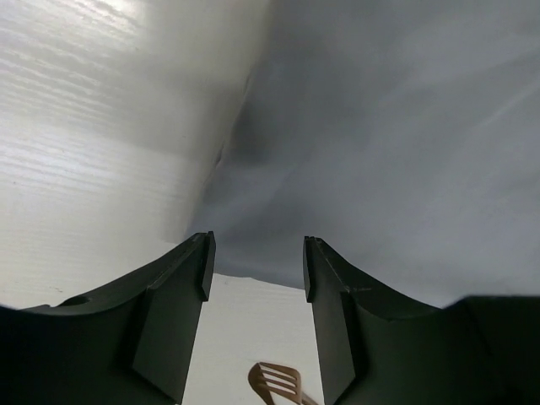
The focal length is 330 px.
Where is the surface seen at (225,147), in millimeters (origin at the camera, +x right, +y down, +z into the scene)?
(-23, -30, 172)

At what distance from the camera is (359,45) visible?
0.520 feet

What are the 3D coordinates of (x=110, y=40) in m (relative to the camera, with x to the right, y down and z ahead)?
(-0.066, -0.068, 0.135)

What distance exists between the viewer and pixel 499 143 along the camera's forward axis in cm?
21.2

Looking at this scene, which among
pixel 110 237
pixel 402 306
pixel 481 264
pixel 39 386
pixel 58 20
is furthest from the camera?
pixel 481 264

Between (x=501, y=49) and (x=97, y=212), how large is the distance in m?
0.23

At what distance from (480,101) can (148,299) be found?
20.6cm

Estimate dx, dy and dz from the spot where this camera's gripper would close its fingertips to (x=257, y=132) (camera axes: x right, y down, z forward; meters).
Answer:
(0.000, -0.054, 0.023)

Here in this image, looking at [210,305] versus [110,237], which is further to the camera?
[210,305]

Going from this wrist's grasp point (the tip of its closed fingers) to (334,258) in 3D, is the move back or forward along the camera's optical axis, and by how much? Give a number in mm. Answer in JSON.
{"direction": "back", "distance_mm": 37}

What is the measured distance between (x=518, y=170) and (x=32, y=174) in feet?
0.98

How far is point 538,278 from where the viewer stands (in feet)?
1.05

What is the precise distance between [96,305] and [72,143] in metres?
0.11

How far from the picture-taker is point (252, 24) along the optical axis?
14.4 cm

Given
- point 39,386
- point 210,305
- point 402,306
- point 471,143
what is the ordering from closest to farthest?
point 39,386
point 402,306
point 471,143
point 210,305

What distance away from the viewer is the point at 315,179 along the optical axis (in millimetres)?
196

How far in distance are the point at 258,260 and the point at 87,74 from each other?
0.14 m

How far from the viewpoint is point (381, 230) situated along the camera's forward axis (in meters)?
0.23

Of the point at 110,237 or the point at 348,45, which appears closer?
the point at 348,45

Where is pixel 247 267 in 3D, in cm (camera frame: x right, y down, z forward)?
(-1.5, 4.2, 22.2)

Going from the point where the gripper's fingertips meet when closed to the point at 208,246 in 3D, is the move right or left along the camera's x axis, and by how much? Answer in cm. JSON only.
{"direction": "left", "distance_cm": 2.2}

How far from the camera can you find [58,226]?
17.5 centimetres

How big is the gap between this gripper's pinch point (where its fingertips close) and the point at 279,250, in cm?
7.3

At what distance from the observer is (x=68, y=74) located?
0.454ft

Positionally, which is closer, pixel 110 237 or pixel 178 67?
pixel 178 67

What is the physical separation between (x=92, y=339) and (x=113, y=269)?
0.16 meters

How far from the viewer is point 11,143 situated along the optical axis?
5.81 inches
